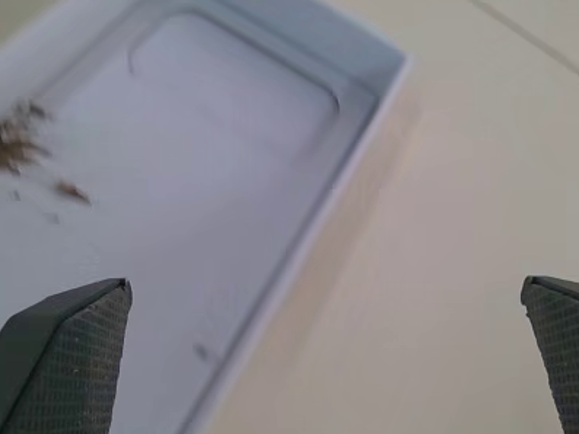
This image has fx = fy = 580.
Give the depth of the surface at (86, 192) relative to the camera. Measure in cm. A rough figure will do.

19 cm

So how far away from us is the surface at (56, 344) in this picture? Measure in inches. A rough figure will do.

3 in

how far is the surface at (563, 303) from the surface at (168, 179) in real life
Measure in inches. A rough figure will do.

5 in

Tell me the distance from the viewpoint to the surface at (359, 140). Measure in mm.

223 mm

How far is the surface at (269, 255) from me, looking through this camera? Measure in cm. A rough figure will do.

19 cm

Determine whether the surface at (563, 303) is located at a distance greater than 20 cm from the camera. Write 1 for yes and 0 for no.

0

